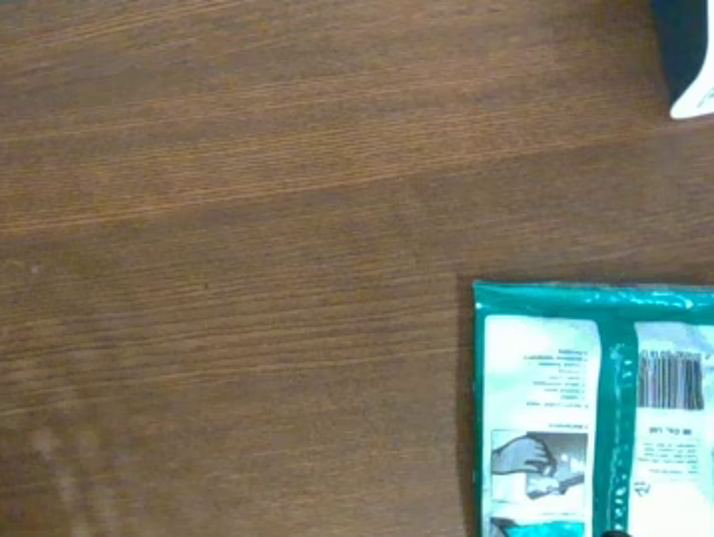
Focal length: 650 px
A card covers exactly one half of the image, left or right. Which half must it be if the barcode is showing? Left.
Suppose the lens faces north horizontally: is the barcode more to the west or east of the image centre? East.
